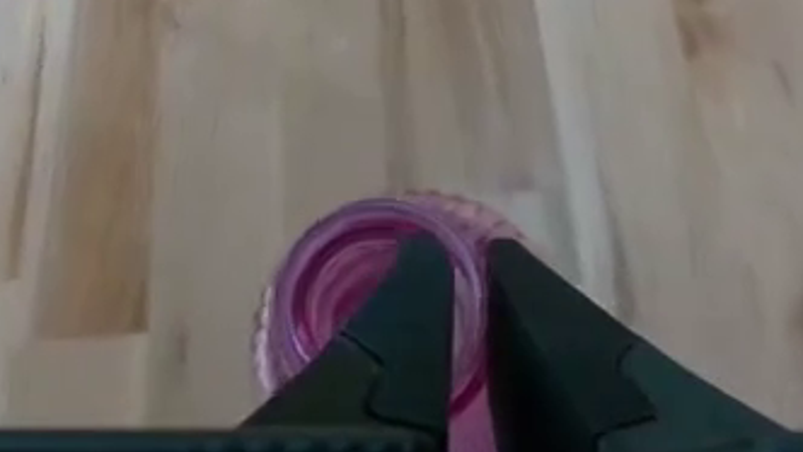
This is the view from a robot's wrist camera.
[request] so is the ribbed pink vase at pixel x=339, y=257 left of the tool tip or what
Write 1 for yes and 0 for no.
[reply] 1
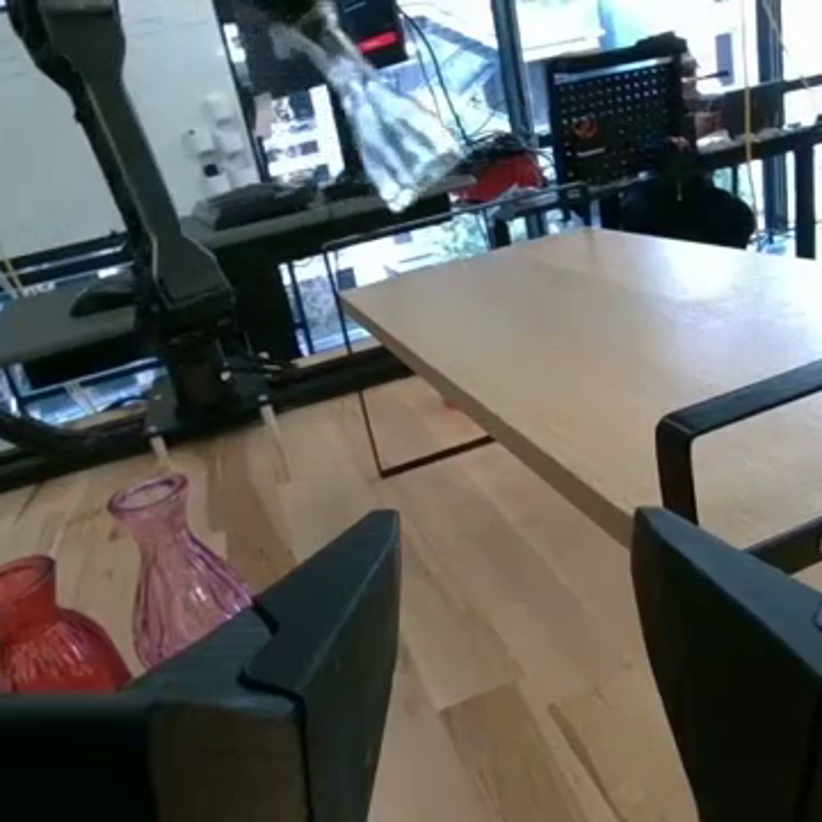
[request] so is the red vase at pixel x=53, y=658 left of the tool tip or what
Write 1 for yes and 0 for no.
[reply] 1
